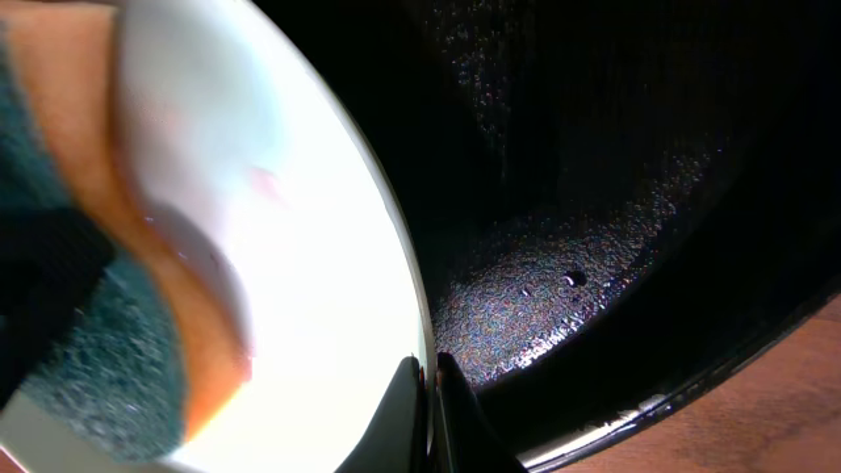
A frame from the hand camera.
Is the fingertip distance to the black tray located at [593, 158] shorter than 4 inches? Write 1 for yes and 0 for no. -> 1
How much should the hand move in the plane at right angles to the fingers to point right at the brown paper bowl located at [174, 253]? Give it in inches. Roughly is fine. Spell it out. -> Not in frame.
